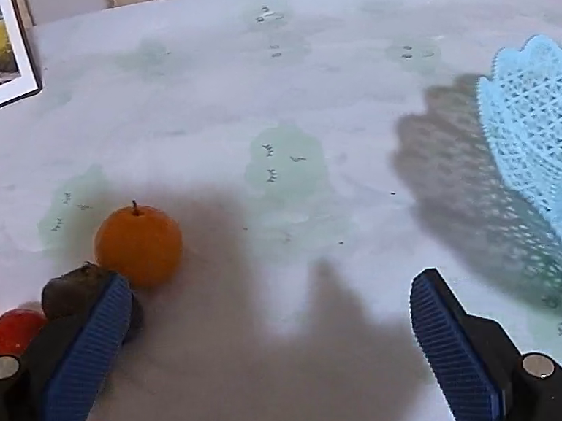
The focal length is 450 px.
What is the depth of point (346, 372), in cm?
15.3
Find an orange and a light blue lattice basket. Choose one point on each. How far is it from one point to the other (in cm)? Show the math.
Orange: at (139, 240), depth ~ 18.0 cm
Light blue lattice basket: at (553, 108), depth ~ 22.7 cm
Offset across the image ~ 23.3 cm
Depth offset = 22.7 - 18.0 = 4.7 cm
Straight-line distance = sqrt(offset across the image**2 + depth offset**2) = sqrt(23.3**2 + 4.7**2) = 23.8 cm
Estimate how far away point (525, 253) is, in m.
0.181
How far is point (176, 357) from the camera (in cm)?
16.5
